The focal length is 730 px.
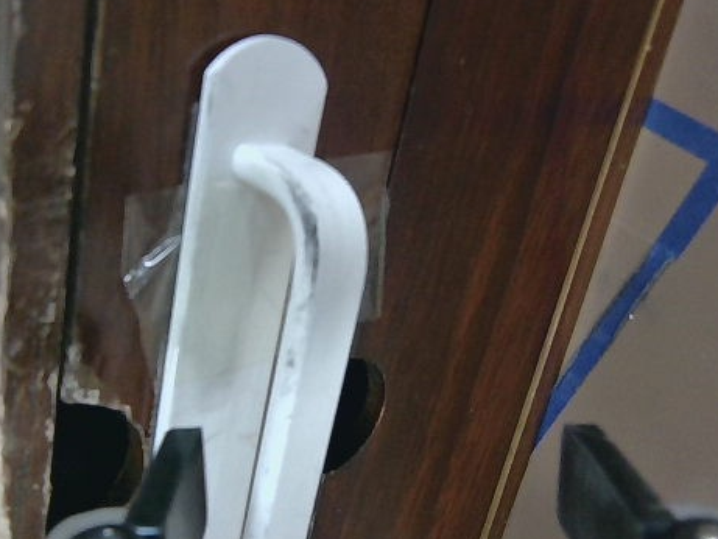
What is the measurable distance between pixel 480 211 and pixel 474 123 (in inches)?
1.10

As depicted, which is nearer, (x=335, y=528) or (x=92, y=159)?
(x=92, y=159)

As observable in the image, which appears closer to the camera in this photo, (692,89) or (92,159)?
(92,159)

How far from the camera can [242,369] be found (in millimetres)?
164

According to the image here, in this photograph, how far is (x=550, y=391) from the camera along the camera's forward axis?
28.3 centimetres

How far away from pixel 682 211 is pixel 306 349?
0.16 metres

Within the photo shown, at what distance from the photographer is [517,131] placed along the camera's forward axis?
0.689ft

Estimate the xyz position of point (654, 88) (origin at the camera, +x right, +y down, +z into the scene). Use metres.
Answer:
(0.098, -0.060, 0.246)

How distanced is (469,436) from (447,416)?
0.065 ft

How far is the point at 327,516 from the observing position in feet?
0.73

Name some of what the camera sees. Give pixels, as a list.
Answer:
- long white bar handle (287, 306)

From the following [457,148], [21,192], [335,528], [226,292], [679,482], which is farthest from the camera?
[679,482]

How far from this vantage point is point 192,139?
0.14 m

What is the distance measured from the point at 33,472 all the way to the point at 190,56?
9.0cm

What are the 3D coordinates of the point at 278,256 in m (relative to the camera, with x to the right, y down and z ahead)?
(-0.018, -0.003, 0.157)

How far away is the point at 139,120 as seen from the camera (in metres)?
0.13

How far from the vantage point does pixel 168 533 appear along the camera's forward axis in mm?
115

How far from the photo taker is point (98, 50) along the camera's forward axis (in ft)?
0.40
